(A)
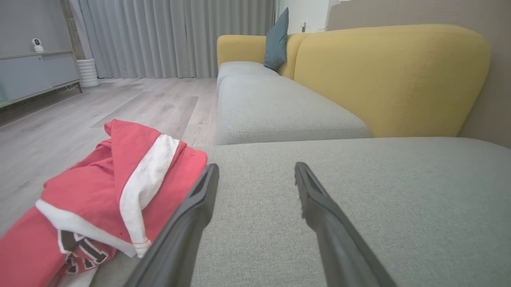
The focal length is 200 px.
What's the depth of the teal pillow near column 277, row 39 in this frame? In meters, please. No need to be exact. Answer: 1.8
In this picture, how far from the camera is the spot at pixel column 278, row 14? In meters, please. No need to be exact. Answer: 3.1
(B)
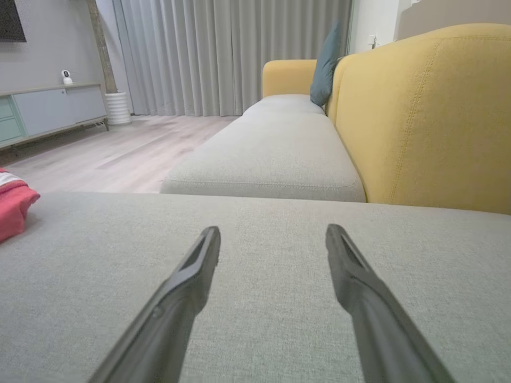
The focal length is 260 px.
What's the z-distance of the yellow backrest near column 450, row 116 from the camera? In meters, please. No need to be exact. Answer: 0.5
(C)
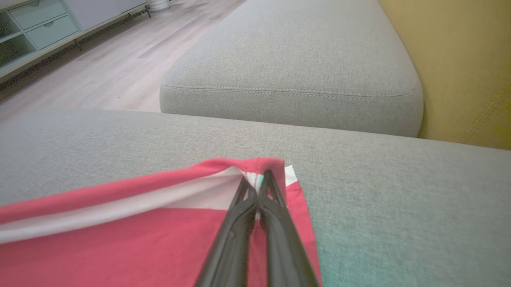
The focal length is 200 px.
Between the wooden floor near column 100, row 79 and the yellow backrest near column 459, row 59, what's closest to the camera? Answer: yellow backrest
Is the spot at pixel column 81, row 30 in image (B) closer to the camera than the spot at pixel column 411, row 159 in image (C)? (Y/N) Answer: N
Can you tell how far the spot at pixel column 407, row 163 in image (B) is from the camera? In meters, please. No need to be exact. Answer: 0.5
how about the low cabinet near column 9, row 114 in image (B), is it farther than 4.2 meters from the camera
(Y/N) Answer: N
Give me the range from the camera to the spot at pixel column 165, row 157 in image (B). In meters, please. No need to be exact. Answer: 2.1
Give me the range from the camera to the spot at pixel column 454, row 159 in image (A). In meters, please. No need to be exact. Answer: 0.4
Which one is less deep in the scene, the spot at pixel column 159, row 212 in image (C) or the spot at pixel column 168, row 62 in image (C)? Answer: spot at pixel column 159, row 212 in image (C)
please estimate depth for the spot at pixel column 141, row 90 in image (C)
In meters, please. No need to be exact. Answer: 1.2
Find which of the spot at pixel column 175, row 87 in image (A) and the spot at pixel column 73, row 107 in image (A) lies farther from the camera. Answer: spot at pixel column 175, row 87 in image (A)
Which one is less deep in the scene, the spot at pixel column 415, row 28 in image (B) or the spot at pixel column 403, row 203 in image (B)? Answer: spot at pixel column 403, row 203 in image (B)
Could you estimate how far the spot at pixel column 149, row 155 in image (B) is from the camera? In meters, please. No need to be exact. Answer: 2.1
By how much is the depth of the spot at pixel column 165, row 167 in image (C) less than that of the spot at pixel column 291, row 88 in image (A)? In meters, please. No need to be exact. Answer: 0.9
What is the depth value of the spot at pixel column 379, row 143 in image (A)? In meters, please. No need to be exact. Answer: 0.5
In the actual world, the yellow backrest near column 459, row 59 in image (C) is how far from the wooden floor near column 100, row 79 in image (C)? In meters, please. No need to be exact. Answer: 1.8
